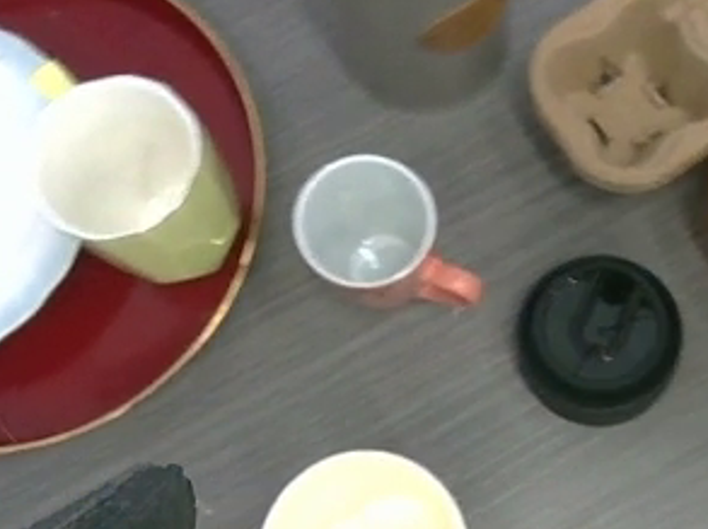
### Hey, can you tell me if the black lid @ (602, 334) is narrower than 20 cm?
yes

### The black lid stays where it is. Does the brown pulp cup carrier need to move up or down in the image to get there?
down

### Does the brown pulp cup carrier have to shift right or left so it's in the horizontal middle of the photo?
left

